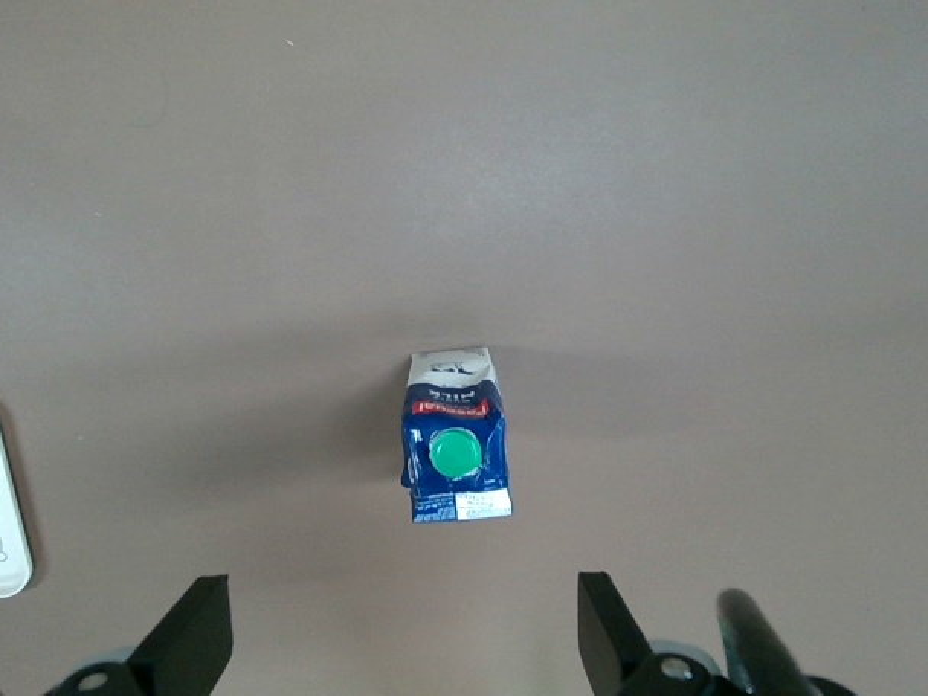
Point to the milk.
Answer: <455, 443>
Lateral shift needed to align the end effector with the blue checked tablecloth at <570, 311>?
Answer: There isn't a blue checked tablecloth in this view.
